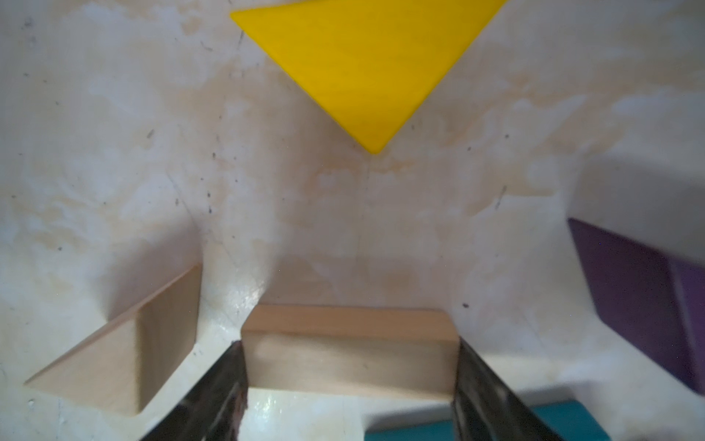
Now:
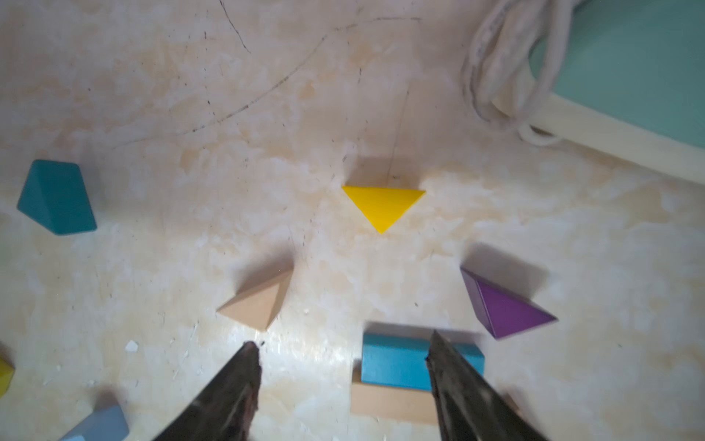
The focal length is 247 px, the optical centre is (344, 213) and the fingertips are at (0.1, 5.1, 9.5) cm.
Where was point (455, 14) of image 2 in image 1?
out of view
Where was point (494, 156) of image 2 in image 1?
out of view
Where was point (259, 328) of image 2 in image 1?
[122, 410]
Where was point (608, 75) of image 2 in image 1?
out of view
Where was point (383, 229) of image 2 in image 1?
[381, 141]
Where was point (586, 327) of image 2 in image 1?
out of view
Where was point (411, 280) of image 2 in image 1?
[452, 258]
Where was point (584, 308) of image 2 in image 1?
out of view
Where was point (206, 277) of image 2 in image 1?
[45, 297]
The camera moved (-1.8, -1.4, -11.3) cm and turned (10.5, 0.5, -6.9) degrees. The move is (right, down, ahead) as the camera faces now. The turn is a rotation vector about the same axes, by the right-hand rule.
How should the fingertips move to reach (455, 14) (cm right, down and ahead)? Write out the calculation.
Same point in image 1: out of view, so can't triangulate
Estimated depth ≈ 18.4 cm
Right of the camera ≈ 8.3 cm
Down from the camera ≈ -13.8 cm
From the fingertips = (right, down, depth) - fingertips = (8.3, -13.8, 18.4) - (0.1, 5.1, 9.5) = (8.2, -18.9, 8.9) cm
Is that point where the fingertips would close? no
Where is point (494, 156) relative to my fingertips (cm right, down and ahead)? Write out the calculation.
Same point in image 1: out of view, so can't triangulate
Estimated depth ≈ 18.8 cm
Right of the camera ≈ 11.4 cm
Down from the camera ≈ -4.1 cm
From the fingertips = (right, down, depth) - fingertips = (11.4, -4.1, 18.8) - (0.1, 5.1, 9.5) = (11.3, -9.2, 9.3) cm
Is that point where the fingertips would close? no
